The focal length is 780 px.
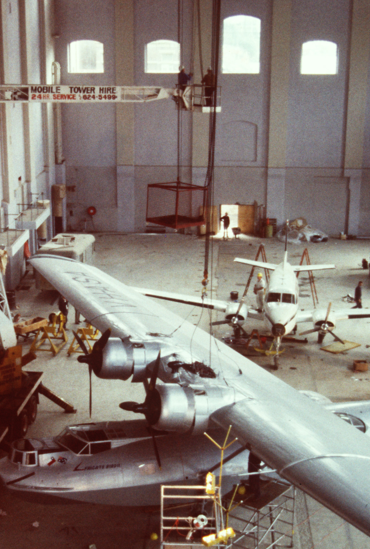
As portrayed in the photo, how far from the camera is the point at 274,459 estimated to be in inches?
534

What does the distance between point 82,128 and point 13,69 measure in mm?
10234

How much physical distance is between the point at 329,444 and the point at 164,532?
5.04 metres

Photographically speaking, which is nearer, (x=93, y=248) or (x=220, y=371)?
(x=220, y=371)

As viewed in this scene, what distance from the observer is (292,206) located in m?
44.4

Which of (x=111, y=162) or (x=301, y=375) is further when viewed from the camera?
(x=111, y=162)

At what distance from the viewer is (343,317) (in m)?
28.0

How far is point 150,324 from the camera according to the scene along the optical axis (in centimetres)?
2010

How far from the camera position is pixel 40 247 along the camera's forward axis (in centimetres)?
3458

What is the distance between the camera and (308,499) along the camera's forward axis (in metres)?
18.4

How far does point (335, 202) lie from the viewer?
44287mm

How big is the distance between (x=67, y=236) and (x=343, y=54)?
1811cm

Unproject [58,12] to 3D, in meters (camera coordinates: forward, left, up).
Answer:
(42.44, 6.83, 14.05)

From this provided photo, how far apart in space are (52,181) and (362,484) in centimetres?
3272

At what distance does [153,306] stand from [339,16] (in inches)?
1011

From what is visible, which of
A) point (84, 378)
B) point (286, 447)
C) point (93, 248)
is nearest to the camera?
point (286, 447)

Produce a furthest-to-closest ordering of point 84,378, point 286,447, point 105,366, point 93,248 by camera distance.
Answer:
point 93,248, point 84,378, point 105,366, point 286,447

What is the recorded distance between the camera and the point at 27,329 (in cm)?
2722

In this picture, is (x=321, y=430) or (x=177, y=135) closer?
(x=321, y=430)

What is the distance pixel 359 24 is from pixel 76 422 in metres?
29.1

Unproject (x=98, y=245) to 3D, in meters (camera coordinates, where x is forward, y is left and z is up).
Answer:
(41.33, 4.59, 1.52)

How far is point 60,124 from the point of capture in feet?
143

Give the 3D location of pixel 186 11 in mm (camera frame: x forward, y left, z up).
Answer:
(41682, -56, 13728)
